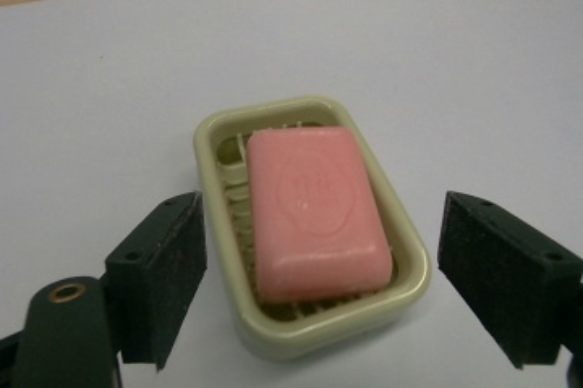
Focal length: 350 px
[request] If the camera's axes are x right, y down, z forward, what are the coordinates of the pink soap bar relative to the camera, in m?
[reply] (0.014, 0.022, 0.134)
